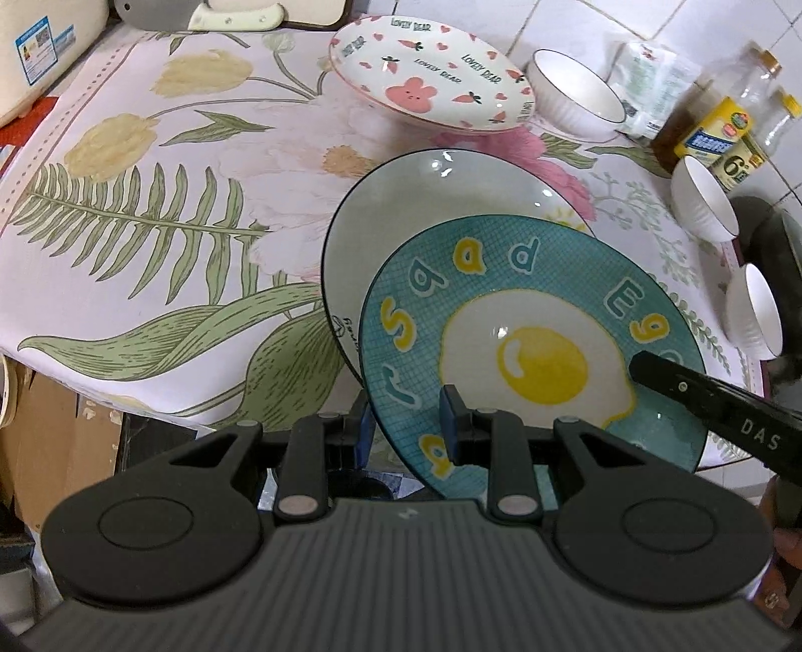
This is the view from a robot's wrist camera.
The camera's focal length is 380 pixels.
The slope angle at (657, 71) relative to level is 65 deg.
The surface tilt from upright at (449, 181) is 60 deg.
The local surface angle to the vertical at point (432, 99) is 89 deg.
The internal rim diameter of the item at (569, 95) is 0.112m.
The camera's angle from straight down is 23 deg.
